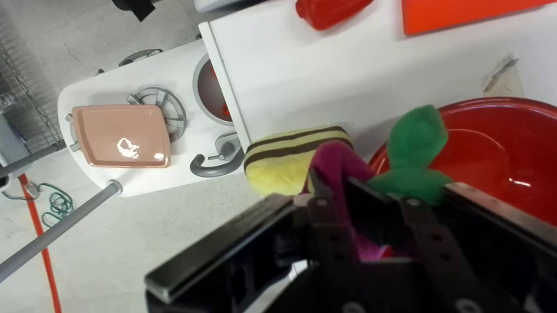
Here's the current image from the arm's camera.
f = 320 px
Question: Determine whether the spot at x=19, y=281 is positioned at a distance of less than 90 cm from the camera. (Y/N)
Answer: N

